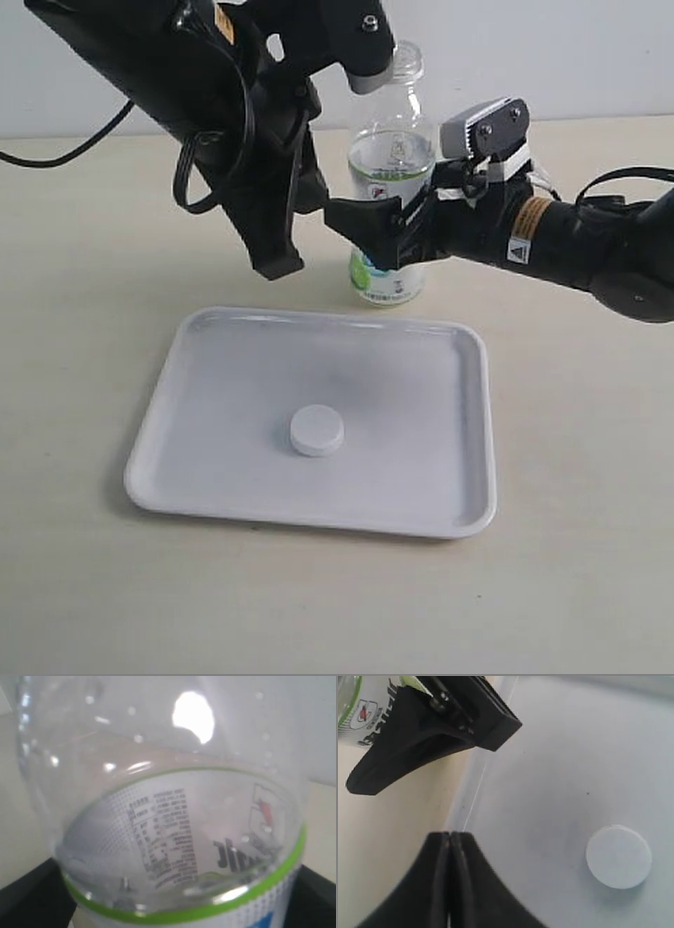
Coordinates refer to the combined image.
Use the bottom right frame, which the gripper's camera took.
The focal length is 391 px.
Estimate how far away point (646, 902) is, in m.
0.26
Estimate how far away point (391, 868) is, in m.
0.32
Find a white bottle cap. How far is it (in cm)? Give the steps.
Position in the image: (618, 857)
Edge pixels: (605, 885), (632, 830)
Apparent size = √((632 − 605)² + (885 − 830)²) = 61 px
Real size ≈ 4.1 cm
Distance from the camera = focal length × real size ÷ apparent size = 391 × 4.1 ÷ 61 = 26.3 cm
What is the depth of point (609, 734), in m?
0.28
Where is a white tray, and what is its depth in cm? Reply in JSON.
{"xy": [555, 744], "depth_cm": 29.0}
